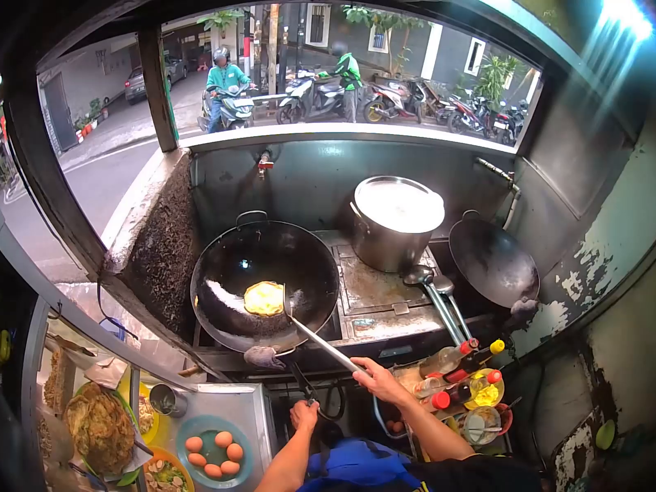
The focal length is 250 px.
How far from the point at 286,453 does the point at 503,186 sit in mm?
1458

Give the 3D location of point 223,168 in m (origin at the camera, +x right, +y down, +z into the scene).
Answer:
(-0.393, -0.291, 0.860)

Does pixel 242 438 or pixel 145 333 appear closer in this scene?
pixel 242 438

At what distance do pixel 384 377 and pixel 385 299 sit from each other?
388 millimetres

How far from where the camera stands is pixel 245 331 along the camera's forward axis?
720mm

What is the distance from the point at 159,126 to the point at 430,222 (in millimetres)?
1014

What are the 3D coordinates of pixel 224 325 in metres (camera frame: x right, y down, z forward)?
(-0.322, 0.246, 0.710)

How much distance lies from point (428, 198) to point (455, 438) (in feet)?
2.523

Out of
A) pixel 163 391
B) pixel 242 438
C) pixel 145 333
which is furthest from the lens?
pixel 145 333

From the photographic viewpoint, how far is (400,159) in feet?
3.154

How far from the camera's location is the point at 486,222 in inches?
39.84

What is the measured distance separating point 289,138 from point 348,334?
72.3 cm

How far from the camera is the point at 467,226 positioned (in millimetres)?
1028

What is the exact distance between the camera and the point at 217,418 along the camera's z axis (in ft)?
1.732

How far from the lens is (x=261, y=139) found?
87.1 cm

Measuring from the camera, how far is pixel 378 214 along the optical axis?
0.813m

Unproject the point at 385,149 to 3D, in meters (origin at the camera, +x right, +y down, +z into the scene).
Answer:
(0.230, -0.393, 0.948)

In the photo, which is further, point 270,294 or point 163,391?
point 270,294

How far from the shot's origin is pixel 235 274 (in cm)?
84.0

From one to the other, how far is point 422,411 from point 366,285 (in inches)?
20.63

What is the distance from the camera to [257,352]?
575 millimetres

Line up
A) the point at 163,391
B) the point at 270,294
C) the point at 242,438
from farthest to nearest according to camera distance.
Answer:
1. the point at 270,294
2. the point at 163,391
3. the point at 242,438

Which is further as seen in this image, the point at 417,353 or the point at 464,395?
the point at 417,353
